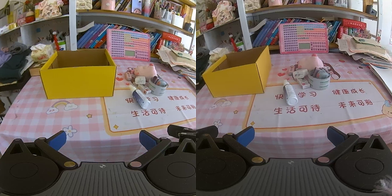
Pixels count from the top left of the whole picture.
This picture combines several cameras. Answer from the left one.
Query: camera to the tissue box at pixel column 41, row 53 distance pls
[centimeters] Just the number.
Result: 49.7
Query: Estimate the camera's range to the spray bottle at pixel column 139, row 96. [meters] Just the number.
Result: 0.368
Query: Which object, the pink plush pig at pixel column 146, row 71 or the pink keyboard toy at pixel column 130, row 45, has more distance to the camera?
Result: pink keyboard toy
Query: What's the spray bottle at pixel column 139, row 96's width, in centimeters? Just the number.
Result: 3.6
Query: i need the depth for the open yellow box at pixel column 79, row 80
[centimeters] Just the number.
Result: 34.2
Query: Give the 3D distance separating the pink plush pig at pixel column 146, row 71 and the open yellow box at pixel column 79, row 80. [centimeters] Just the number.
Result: 30.8
